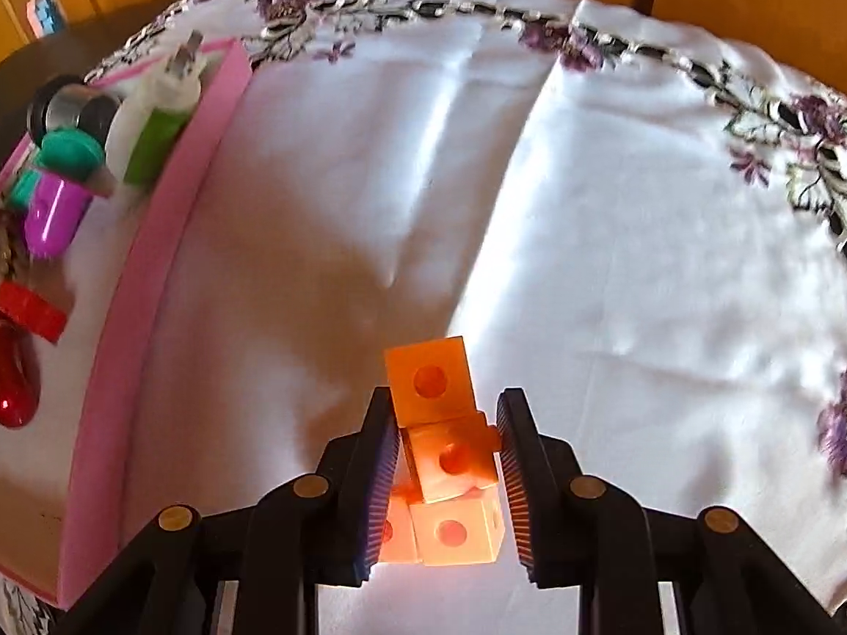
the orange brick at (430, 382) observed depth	111 mm
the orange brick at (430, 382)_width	20 mm
